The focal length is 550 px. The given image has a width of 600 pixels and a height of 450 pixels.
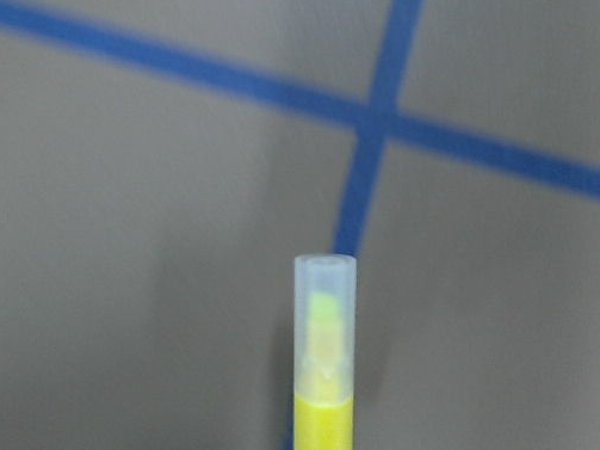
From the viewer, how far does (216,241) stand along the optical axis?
0.202 metres

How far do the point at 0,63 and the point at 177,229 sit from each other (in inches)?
3.46

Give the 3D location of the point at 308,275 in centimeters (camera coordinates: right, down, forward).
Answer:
(0.2, 1.3, 14.7)

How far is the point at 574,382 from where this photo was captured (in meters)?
0.210

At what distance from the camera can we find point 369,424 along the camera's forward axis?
208 millimetres

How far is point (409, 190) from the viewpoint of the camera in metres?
0.204

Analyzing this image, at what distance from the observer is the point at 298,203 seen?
0.203 meters

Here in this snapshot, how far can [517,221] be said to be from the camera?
0.207m

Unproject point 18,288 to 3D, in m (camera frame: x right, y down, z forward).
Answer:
(-0.105, 0.024, 0.200)

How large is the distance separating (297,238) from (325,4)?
8.5 cm

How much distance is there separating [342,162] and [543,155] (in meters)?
0.073

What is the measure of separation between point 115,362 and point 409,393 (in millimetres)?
111

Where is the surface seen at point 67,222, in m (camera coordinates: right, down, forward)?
(-0.086, -0.001, 0.200)

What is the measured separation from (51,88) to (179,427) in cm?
13.4

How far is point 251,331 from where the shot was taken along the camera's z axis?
204 mm

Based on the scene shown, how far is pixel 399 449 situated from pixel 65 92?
0.181m

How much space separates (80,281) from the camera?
0.659 feet

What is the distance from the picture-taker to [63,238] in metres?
0.200
